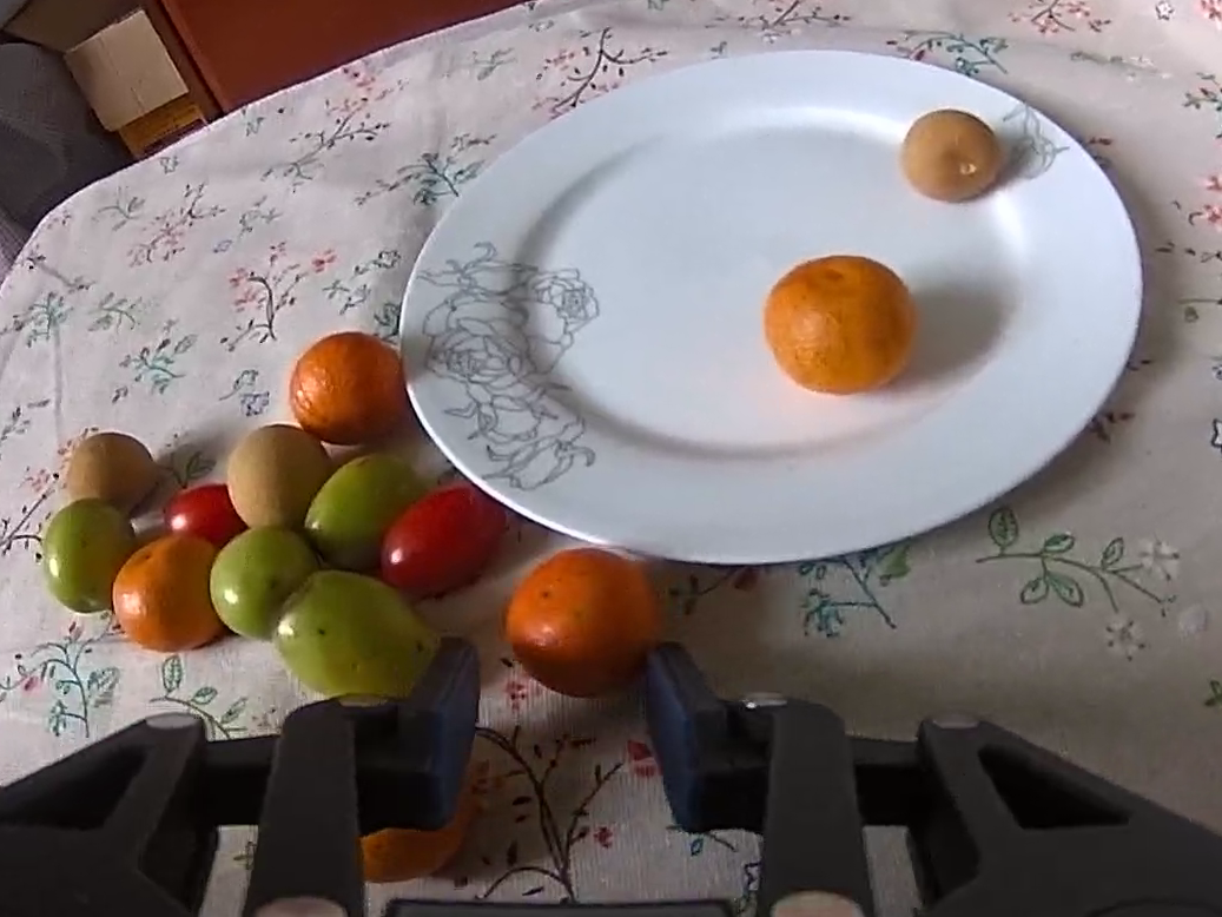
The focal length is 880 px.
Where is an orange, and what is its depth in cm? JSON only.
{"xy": [840, 320], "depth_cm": 18.2}
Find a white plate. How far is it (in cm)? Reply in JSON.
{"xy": [592, 368], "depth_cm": 23.2}
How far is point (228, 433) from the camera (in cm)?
27.0
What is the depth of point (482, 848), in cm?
16.3
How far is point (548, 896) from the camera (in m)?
0.153
